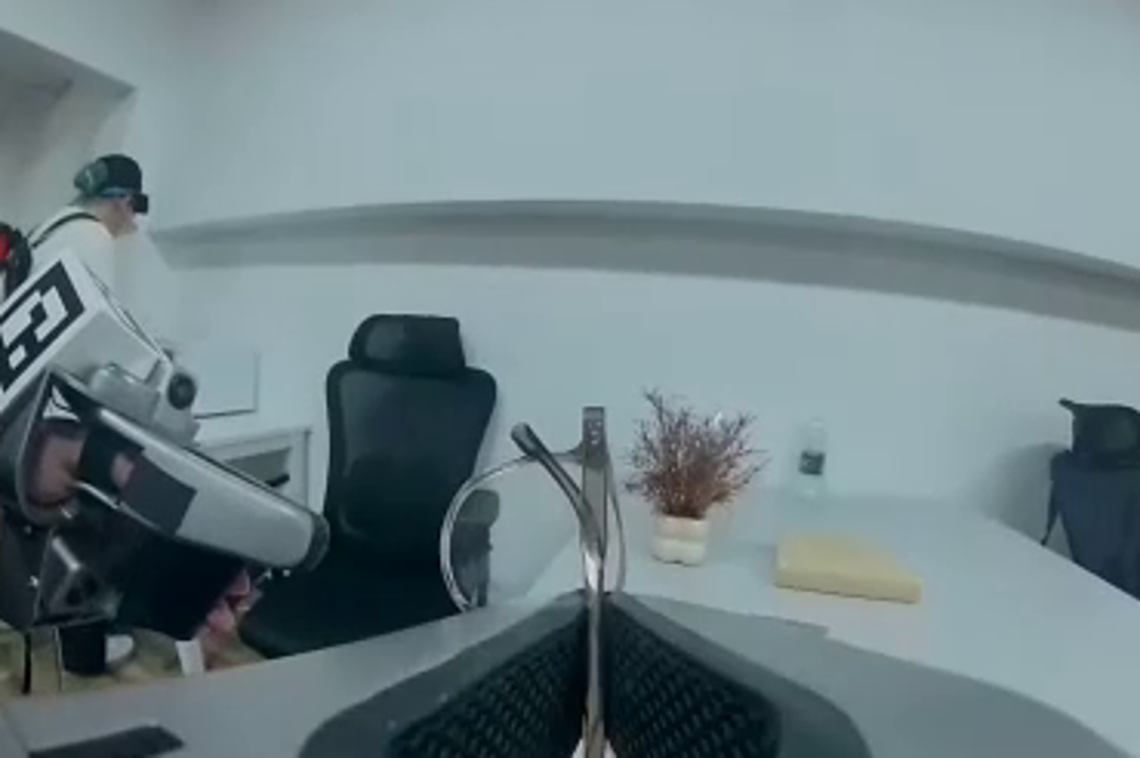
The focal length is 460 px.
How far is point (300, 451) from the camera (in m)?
1.510
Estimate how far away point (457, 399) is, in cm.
134.1
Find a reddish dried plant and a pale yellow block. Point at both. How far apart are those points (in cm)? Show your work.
Reddish dried plant: pixel (694, 460), depth ≈ 71.2 cm
Pale yellow block: pixel (830, 565), depth ≈ 64.8 cm
Offset across the image ≈ 26.5 cm
Depth offset = 71.2 − 64.8 = 6.4 cm
Distance = √(offset across the image² + depth offset²) = √(26.5² + 6.4²) = 27.3 cm
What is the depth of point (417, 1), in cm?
131.6
